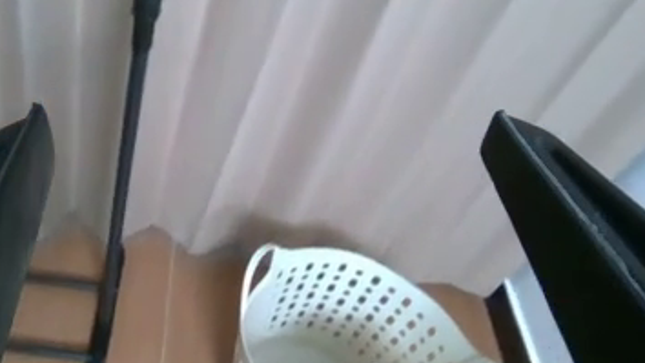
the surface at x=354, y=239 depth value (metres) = 1.49
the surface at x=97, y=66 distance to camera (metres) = 1.03
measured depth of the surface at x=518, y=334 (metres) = 1.53
